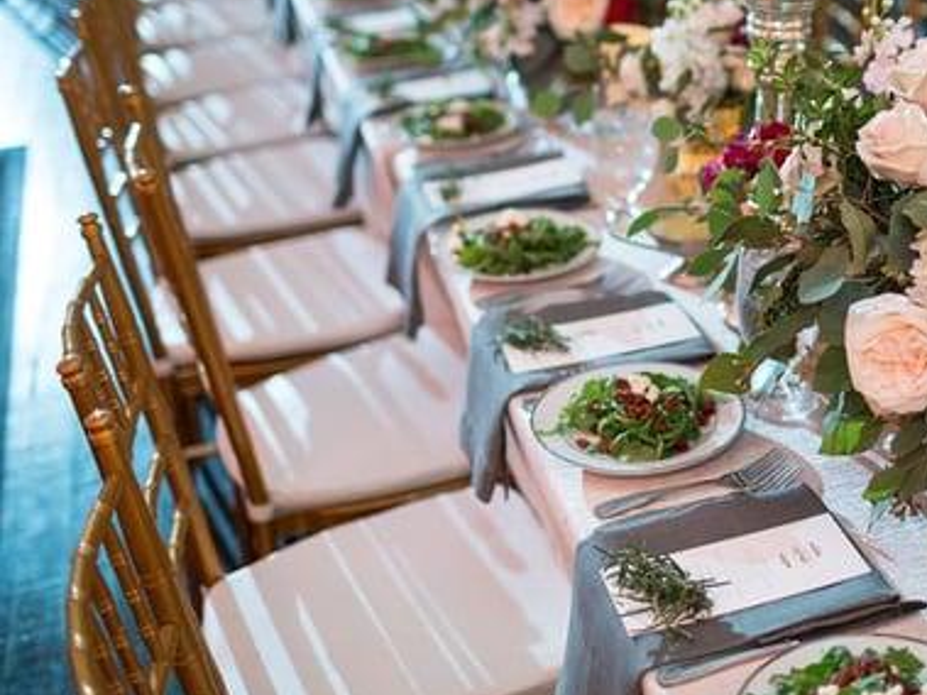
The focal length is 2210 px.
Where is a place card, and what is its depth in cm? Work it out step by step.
Location: (761, 566)
Edge pixels: (615, 603), (854, 544)
Size in pixels = √((854 − 615)² + (603 − 544)²) = 246 px
Actual size ≈ 20.8 cm
Distance from the camera = focal length × actual size ÷ size in pixels = 2210 × 20.8 ÷ 246 = 186.9 cm
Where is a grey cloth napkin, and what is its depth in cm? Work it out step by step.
Location: (509, 382)
Edge pixels: (461, 429), (646, 277)
Size in pixels = √((646 − 461)² + (429 − 277)²) = 239 px
Actual size ≈ 24.1 cm
Distance from the camera = focal length × actual size ÷ size in pixels = 2210 × 24.1 ÷ 239 = 222.8 cm
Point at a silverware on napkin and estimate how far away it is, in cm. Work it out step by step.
Location: (734, 480)
Edge pixels: (593, 510), (798, 466)
Size in pixels = √((798 − 593)² + (510 − 466)²) = 210 px
Actual size ≈ 18.9 cm
Distance from the camera = focal length × actual size ÷ size in pixels = 2210 × 18.9 ÷ 210 = 198.9 cm
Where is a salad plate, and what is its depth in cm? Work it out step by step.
Location: (637, 419)
Edge pixels: (531, 419), (742, 419)
Size in pixels = 742 − 531 = 211 px
Actual size ≈ 19.4 cm
Distance from the camera = focal length × actual size ÷ size in pixels = 2210 × 19.4 ÷ 211 = 203.2 cm
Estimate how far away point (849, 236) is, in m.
1.87
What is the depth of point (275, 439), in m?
2.59
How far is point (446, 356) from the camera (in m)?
2.77
